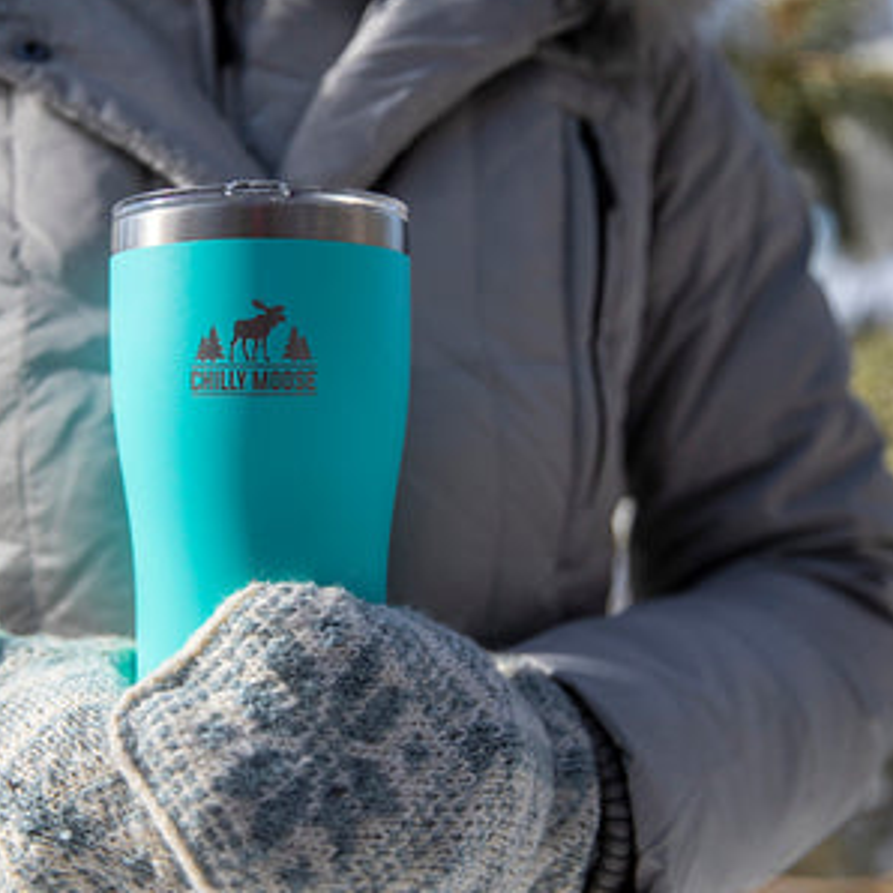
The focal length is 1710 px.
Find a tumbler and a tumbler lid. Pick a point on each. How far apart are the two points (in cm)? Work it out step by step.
Tumbler: pixel (256, 391), depth: about 50.6 cm
Tumbler lid: pixel (259, 214), depth: about 50.1 cm
Gap in the image plane: about 5.2 cm
Depth gap = 50.6 - 50.1 = 0.5 cm
Total distance = sqrt(gap in the image plane^2 + depth gap^2) = sqrt(5.2^2 + 0.5^2) = 5.2 cm
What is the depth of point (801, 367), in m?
0.724
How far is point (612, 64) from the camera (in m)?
0.684
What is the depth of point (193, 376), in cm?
51.3
